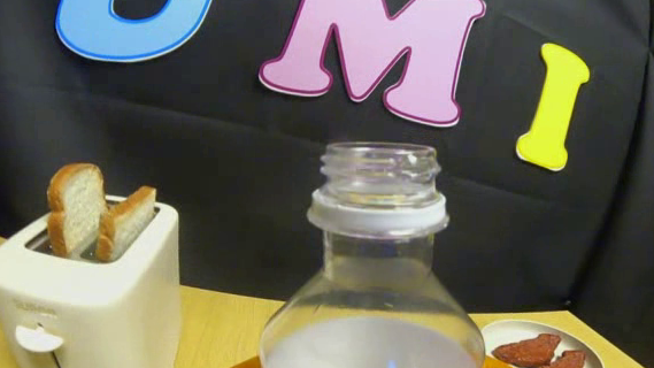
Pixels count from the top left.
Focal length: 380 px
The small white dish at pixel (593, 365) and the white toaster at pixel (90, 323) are 56 cm apart.
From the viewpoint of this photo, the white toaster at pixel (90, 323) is 18 cm away.
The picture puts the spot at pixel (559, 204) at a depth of 72 cm.
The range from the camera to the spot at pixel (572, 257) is 77 cm.
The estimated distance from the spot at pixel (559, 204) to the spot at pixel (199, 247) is 73 cm.
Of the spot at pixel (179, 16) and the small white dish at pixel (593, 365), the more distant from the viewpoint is the spot at pixel (179, 16).
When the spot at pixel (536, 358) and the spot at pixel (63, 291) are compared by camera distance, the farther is the spot at pixel (536, 358).
